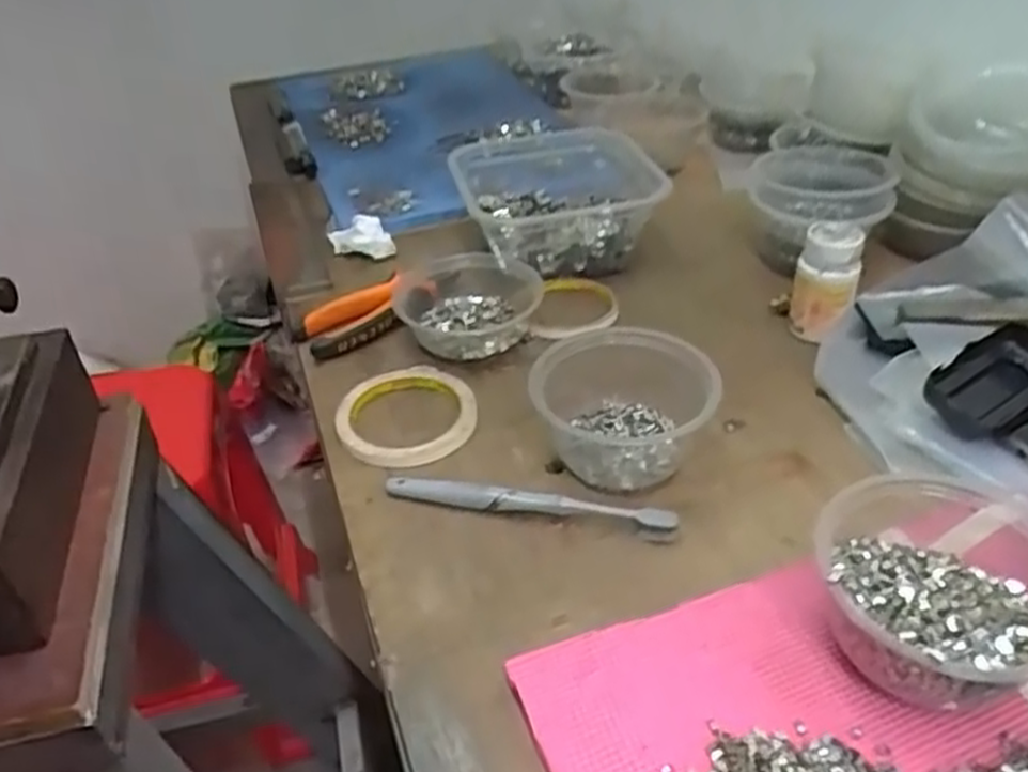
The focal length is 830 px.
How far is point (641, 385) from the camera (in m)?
0.505
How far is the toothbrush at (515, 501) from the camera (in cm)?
51.0
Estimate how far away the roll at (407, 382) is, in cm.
58.7
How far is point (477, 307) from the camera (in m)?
0.654
